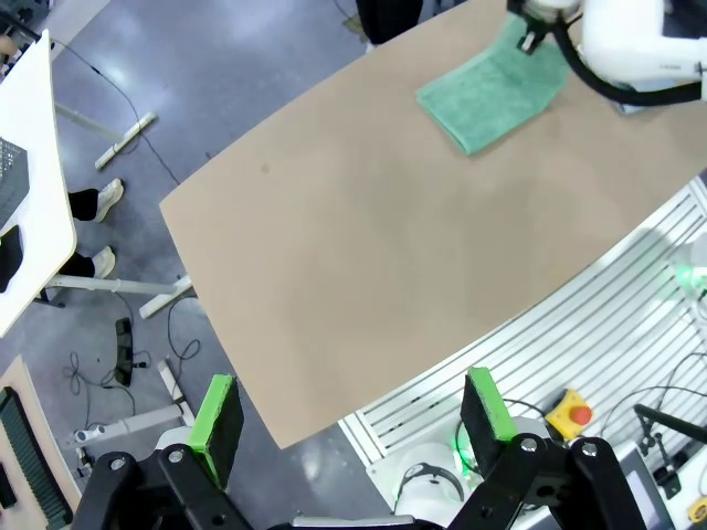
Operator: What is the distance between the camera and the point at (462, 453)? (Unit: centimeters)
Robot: 74.4
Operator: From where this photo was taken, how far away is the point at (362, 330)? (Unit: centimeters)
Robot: 70.9
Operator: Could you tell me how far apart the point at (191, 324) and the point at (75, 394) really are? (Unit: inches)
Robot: 40.8
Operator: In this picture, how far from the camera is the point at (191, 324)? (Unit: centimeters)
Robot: 178.3
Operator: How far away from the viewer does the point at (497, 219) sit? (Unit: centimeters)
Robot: 67.7
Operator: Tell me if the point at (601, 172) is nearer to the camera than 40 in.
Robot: Yes.
